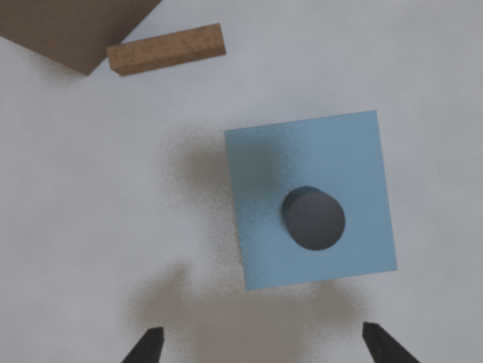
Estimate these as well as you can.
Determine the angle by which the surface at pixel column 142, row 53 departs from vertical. 90 degrees
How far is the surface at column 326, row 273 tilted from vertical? 90 degrees
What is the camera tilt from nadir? 5 degrees
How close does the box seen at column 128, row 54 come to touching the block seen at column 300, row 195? 49 mm
